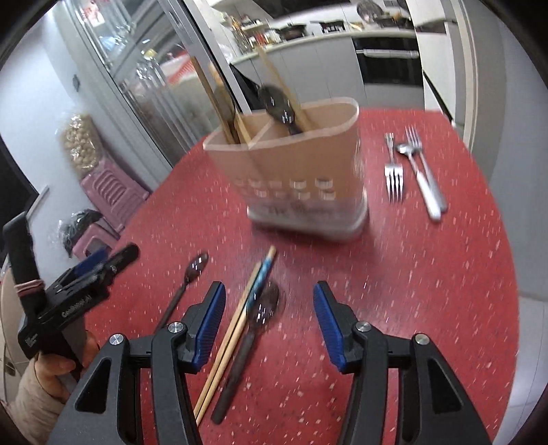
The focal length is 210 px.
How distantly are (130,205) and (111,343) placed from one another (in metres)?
1.603

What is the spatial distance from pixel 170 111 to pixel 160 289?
2.601ft

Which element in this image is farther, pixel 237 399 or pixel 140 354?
pixel 237 399

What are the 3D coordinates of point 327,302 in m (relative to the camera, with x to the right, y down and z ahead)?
(0.029, 0.034, 0.097)

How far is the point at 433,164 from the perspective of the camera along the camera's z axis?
247 mm

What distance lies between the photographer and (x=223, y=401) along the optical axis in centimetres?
16.0

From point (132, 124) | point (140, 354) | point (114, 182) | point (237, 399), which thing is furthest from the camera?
point (114, 182)

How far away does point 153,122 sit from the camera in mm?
882

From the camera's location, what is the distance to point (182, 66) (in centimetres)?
60.4

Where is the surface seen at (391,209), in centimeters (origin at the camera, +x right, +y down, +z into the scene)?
(15.5, -3.1, 23.3)

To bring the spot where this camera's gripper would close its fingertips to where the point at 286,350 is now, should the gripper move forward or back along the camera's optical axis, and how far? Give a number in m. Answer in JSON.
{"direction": "forward", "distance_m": 0.052}

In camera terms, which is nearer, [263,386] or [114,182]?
[263,386]

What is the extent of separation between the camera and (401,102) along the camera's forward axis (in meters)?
1.279

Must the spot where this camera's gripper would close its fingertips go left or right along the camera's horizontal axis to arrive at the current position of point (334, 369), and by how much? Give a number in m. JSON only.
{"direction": "right", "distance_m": 0.058}

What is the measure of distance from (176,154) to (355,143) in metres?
1.175

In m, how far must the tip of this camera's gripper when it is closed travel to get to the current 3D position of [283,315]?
0.091

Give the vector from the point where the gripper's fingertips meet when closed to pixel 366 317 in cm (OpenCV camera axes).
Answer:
(9.2, 4.2, 4.3)

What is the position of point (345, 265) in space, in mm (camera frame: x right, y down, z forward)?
(82, 34, 215)

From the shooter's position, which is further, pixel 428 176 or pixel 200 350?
pixel 428 176

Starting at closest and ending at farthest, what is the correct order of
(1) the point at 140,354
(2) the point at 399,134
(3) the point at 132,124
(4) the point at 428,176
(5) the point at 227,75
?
(1) the point at 140,354 < (4) the point at 428,176 < (2) the point at 399,134 < (5) the point at 227,75 < (3) the point at 132,124

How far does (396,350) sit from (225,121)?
26.6cm

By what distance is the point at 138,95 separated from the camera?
72.8 centimetres

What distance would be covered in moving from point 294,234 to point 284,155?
0.121 metres

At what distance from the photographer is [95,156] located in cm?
102.0

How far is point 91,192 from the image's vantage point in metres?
1.070

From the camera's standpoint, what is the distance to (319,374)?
15.5cm
